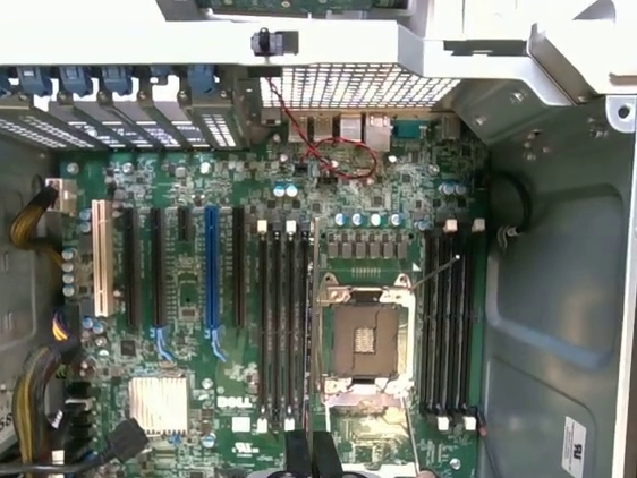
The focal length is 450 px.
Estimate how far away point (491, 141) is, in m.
0.276
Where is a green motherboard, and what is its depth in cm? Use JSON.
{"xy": [210, 265], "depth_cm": 33.3}
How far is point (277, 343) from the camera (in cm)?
34.4
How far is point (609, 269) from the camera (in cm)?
20.7
